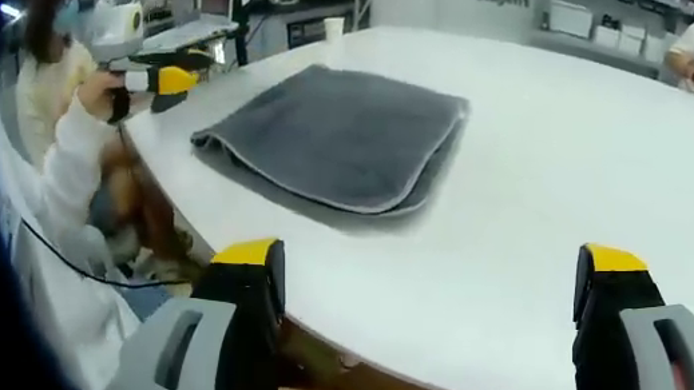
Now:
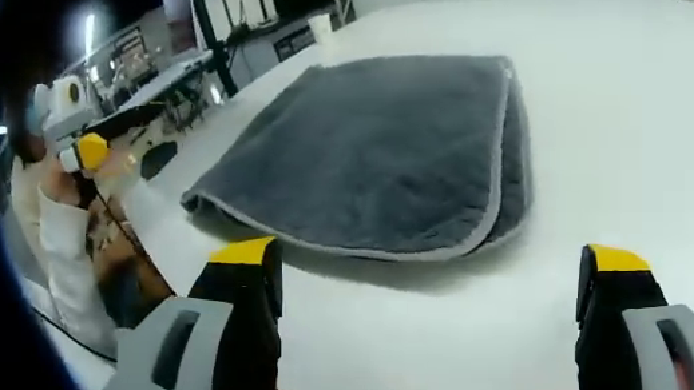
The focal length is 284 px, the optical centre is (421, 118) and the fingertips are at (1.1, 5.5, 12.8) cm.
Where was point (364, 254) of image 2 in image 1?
[315, 197]
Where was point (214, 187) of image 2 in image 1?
[223, 133]
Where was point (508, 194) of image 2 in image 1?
[415, 190]
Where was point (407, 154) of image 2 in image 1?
[364, 149]
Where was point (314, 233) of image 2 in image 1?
[287, 180]
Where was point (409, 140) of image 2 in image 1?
[370, 141]
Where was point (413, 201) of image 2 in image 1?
[359, 179]
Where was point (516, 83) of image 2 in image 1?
[464, 122]
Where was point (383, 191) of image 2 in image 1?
[340, 168]
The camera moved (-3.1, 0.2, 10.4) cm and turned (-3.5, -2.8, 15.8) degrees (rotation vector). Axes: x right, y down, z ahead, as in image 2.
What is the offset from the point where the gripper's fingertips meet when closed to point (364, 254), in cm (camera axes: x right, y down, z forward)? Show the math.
In image 1: (315, 197)
Lens distortion: significant, but it mostly cancels in the depth
Without the rotation = (315, 197) rotated by (3.5, 2.8, -15.8) degrees = (354, 201)
Parallax in y = 201 - 254 = -53 px
Pixels from centre = 201 - 118 = 83 px
Depth = (focal length * move down - pixels from centre * move ahead) / parallax = (284 * 0.2 - 83 * 10.4) / (-53) = (56.8 - 863.2) / (-53) = -806.4 / (-53) = 15.2 cm
Right of the camera: about -3.4 cm
Down from the camera: about 8.1 cm
From the fingertips = (right, down, depth) - fingertips = (-3.4, 8.1, 15.2) - (1.1, 5.5, 12.8) = (-4.5, 2.6, 2.4) cm
Between the fingers? no
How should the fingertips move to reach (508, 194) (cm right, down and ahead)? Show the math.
In image 1: (415, 190)
Lens distortion: small
Without the rotation = (415, 190) rotated by (3.5, 2.8, -15.8) degrees = (446, 169)
Parallax in x = 446 - 508 = -62 px
Pixels from centre = 446 - 421 = 25 px
Depth = (focal length * move right - pixels from centre * move ahead) / parallax = (284 * (-3.1) - 25 * 10.4) / (-62) = (-880.4 - 260) / (-62) = -1140.4 / (-62) = 18.4 cm
Right of the camera: about 6.0 cm
Down from the camera: about 5.2 cm
From the fingertips = (right, down, depth) - fingertips = (6.0, 5.2, 18.4) - (1.1, 5.5, 12.8) = (4.9, -0.3, 5.6) cm
Between the fingers? no
